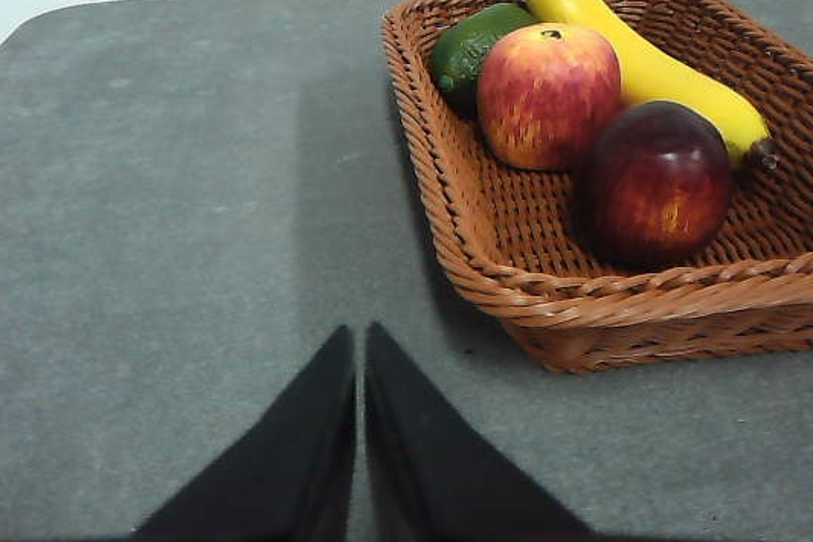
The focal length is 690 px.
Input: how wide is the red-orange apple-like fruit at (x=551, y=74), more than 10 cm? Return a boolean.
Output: false
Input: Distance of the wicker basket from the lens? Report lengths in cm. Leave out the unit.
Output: 20.6
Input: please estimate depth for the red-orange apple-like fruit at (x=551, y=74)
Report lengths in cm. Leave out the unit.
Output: 32.0
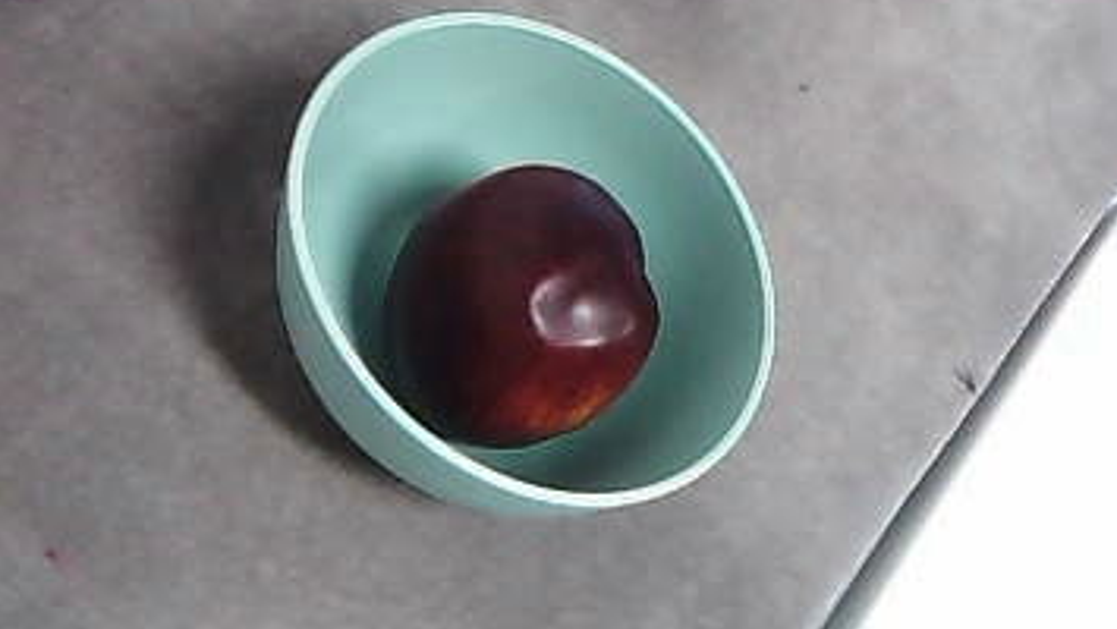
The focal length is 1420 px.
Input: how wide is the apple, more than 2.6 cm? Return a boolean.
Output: true
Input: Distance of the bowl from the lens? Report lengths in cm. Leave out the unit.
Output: 34.6
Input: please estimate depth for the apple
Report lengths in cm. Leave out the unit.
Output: 31.1
